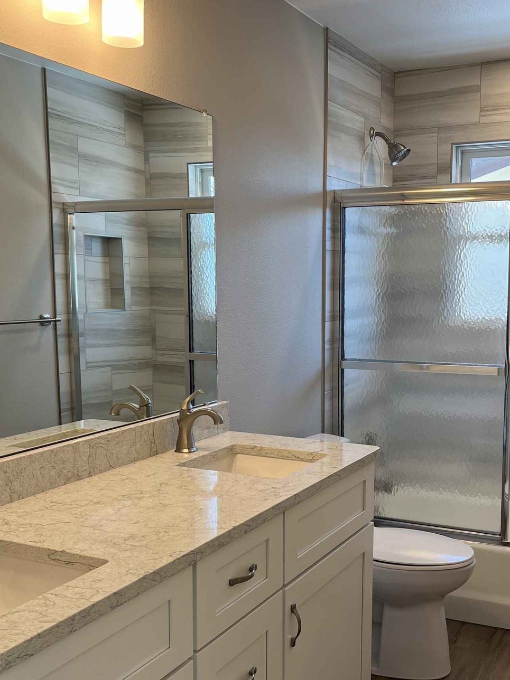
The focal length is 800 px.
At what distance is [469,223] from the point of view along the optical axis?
3.13 metres

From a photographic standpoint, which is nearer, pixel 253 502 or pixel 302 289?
pixel 253 502

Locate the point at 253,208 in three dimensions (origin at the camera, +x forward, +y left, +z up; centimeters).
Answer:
(281, 0, 46)

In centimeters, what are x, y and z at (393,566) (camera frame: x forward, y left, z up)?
(261, -46, -76)

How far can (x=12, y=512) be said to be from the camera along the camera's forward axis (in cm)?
172

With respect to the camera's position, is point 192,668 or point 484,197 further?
point 484,197

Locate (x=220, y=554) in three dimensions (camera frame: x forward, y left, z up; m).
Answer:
(1.57, 0.07, -0.42)

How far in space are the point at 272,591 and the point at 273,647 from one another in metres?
0.13

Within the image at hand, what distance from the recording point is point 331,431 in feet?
11.4

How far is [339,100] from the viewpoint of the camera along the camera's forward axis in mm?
3389

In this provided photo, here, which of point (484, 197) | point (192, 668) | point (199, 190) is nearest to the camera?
point (192, 668)

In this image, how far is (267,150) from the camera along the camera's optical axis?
9.48ft

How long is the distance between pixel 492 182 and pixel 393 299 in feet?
2.05

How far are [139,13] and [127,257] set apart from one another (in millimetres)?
621

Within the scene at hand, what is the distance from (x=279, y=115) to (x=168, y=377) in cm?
115

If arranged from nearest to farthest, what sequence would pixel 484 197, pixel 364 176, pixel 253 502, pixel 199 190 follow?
pixel 253 502 < pixel 199 190 < pixel 484 197 < pixel 364 176

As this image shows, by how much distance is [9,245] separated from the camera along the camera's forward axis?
6.11 ft

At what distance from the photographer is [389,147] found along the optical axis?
358cm

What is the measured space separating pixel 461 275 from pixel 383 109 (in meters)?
1.07

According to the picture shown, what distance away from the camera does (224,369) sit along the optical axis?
2.65 metres

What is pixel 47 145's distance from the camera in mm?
1952

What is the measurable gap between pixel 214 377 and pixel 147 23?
105 cm
